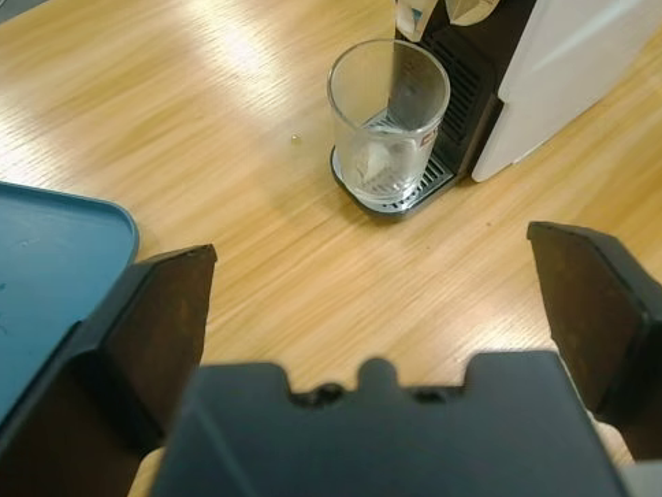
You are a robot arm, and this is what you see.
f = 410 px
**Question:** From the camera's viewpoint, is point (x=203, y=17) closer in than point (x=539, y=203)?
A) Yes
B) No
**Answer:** B)

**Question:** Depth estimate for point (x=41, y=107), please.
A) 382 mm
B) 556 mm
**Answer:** A)

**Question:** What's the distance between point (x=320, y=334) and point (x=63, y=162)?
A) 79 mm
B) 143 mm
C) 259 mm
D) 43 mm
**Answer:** C)

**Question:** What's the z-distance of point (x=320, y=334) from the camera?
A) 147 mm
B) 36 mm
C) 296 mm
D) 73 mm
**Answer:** C)

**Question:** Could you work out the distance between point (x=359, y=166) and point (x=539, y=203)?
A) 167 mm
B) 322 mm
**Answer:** A)

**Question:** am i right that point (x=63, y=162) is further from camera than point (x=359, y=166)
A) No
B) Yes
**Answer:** B)

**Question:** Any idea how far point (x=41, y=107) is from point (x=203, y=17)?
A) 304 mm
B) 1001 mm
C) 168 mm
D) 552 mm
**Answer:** C)

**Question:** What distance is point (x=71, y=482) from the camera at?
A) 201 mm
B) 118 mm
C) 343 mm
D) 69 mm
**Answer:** D)

